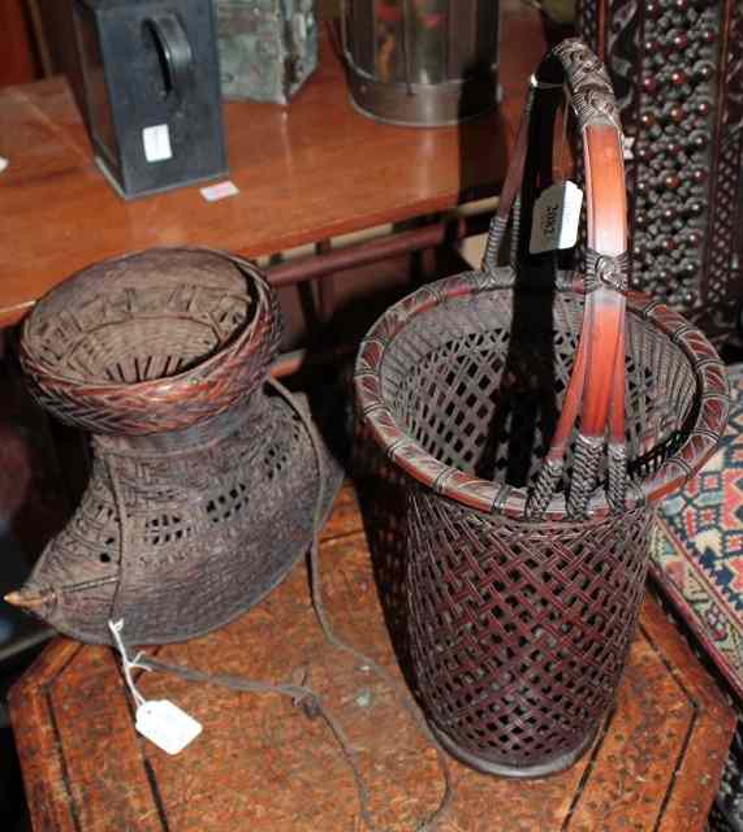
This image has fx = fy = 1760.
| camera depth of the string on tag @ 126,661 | 1246 mm |
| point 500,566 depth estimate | 1081 mm |
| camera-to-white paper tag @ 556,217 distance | 1070 mm |
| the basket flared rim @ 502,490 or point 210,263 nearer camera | The basket flared rim @ 502,490 |
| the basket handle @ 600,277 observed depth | 947 mm |
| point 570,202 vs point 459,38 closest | Point 570,202 |
